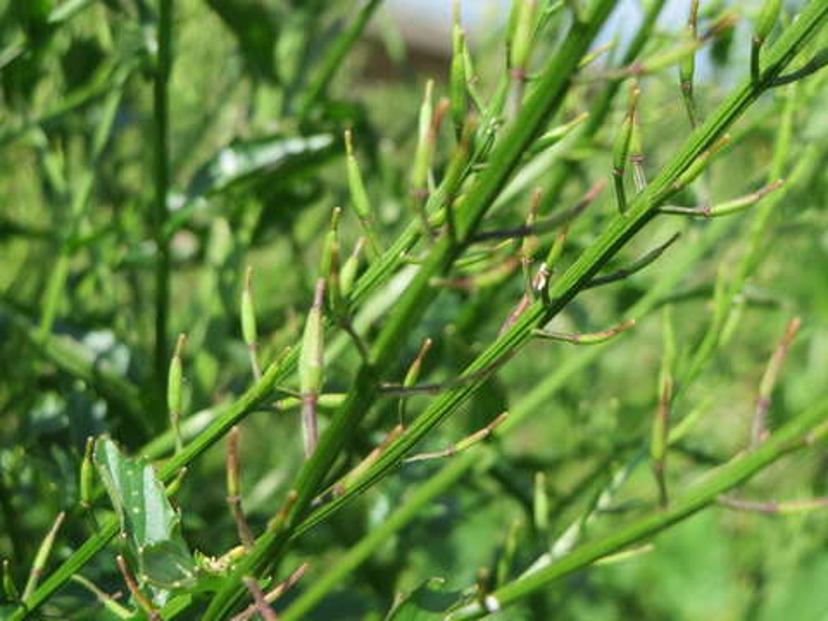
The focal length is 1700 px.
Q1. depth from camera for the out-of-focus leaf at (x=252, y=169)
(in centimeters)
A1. 30.7

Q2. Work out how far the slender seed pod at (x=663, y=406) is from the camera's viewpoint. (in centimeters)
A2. 18.6

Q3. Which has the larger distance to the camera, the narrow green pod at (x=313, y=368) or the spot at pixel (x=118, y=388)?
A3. spot at pixel (x=118, y=388)

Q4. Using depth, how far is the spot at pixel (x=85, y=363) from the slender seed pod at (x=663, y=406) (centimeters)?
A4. 15.1

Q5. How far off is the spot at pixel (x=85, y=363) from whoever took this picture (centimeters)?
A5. 30.9

